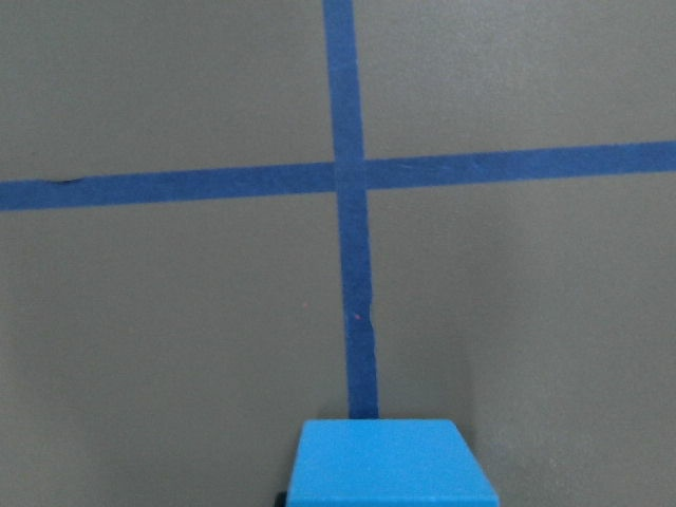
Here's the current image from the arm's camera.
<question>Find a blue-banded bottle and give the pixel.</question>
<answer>I'd need a view that shows the blue-banded bottle, and this one doesn't.</answer>
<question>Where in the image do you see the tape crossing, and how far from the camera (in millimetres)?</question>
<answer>(346, 173), 164 mm</answer>
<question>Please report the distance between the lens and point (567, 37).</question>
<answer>162 mm.</answer>
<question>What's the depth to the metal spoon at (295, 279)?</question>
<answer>I'd need a view that shows the metal spoon, and this one doesn't.</answer>
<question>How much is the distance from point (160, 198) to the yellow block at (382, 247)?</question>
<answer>There isn't a yellow block in this view.</answer>
